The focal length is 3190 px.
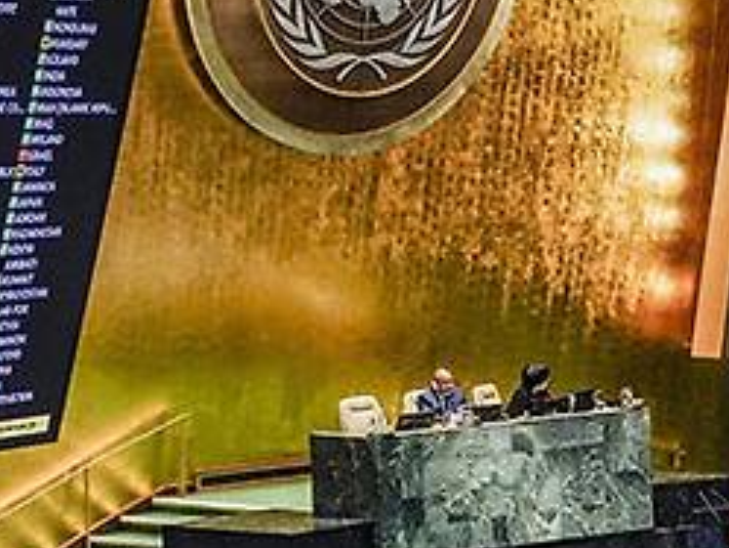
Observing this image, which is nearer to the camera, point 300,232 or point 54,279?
point 54,279

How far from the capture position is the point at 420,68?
88.8 feet

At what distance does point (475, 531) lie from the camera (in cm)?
2385

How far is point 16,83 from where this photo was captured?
2043 centimetres

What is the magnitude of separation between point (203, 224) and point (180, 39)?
1.58 metres

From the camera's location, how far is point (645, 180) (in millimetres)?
28233

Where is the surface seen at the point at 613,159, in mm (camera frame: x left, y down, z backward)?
(-2193, -1006, -28158)

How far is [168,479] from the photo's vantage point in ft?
86.7

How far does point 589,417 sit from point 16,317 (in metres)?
5.23

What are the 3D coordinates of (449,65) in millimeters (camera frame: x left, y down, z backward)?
(-724, -1772, -27264)

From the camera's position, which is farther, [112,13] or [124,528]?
[124,528]

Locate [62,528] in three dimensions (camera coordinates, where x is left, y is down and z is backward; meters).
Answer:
(2.41, 2.04, -25.52)

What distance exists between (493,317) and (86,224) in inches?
294

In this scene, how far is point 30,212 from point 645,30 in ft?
28.1

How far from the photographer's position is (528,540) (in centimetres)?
2410

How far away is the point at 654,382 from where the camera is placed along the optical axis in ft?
94.6

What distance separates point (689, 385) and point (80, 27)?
32.8 ft

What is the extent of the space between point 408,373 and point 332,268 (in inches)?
50.1

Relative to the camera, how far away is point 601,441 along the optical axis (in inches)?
958

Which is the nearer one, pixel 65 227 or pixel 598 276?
pixel 65 227

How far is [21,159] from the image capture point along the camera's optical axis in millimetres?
20671
